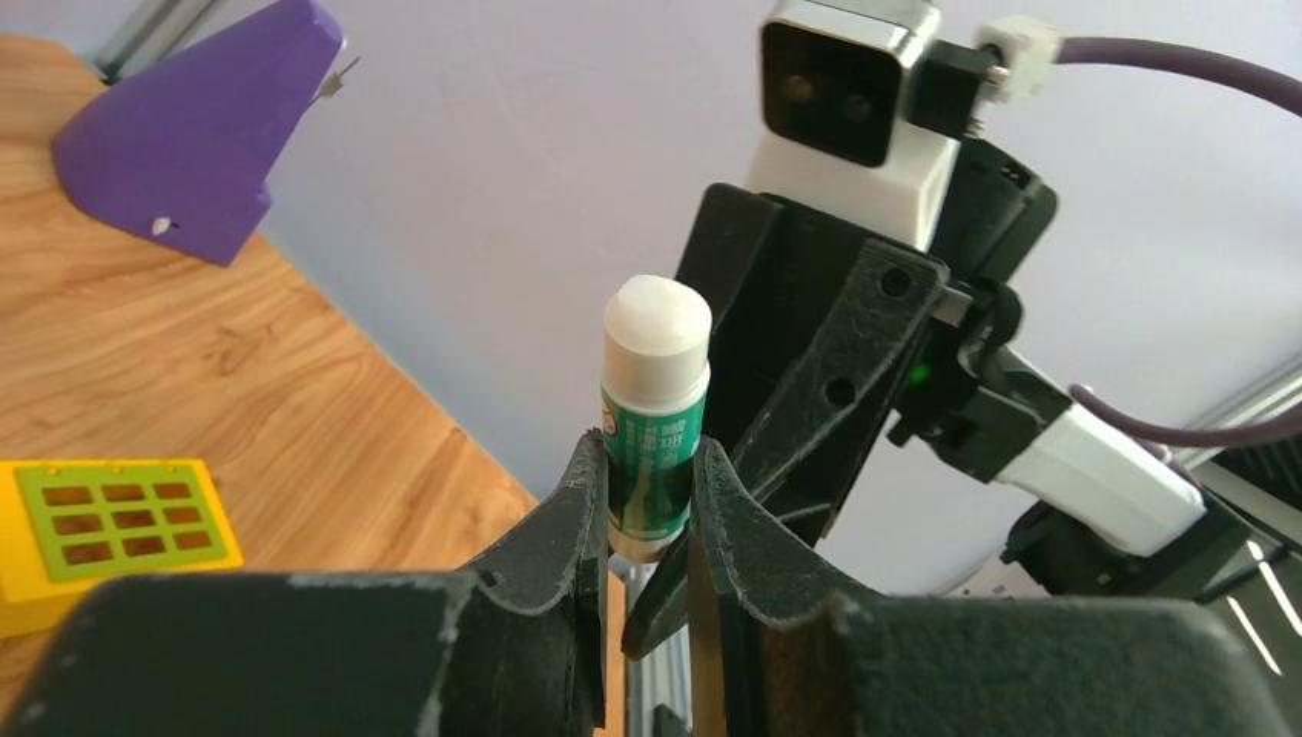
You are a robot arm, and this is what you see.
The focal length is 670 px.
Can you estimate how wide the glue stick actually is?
1.8cm.
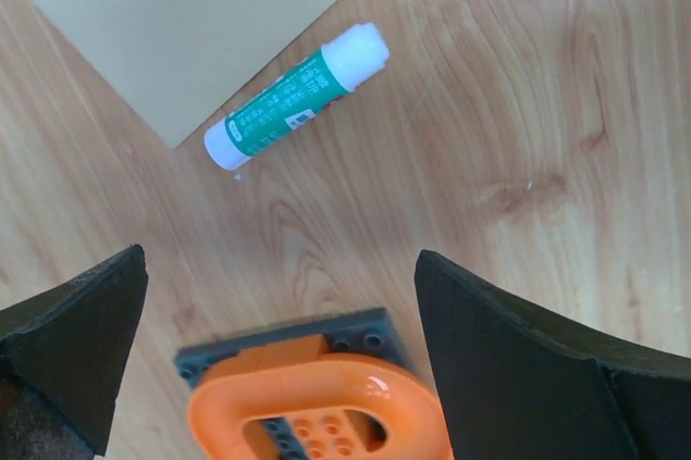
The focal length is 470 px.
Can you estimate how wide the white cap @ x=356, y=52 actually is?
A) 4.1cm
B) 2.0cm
B
